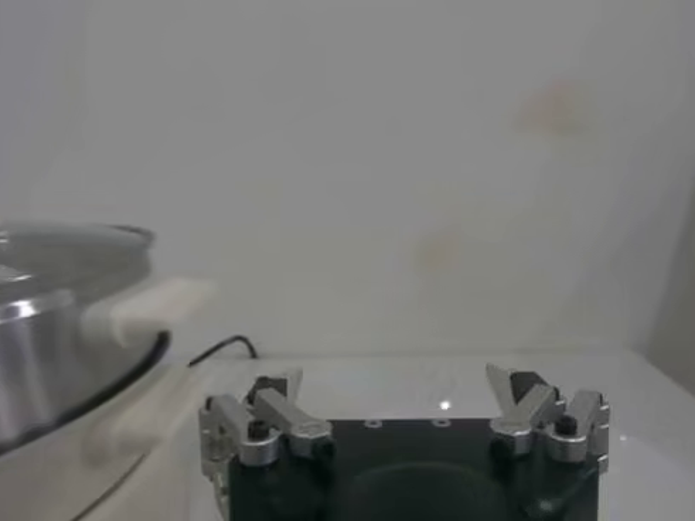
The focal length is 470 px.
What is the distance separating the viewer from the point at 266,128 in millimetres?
609

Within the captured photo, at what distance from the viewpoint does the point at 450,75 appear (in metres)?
0.584

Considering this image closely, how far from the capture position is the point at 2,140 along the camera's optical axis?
637 mm

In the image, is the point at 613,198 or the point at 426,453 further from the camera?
the point at 613,198

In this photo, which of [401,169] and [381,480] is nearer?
[381,480]

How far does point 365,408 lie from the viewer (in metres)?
0.516

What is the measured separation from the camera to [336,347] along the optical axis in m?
0.658

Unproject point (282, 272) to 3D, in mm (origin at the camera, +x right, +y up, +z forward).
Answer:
(-88, -17, 642)

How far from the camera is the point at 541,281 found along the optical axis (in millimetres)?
627

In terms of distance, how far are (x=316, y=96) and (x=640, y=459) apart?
20.93 inches

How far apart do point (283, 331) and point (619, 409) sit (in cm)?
42.6

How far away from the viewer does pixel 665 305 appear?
62.4 cm

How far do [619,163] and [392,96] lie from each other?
0.310m

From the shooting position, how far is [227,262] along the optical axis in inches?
25.32

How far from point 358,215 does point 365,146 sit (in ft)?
0.295

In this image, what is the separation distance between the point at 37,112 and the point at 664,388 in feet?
2.815

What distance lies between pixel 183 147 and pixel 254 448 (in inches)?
21.73

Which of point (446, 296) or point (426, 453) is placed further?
point (446, 296)

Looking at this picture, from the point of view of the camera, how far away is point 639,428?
0.453 metres

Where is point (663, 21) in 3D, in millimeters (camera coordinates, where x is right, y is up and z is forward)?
(393, 297, 558)

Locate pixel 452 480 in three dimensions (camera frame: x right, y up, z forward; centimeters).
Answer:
(3.0, -6.3, 13.1)
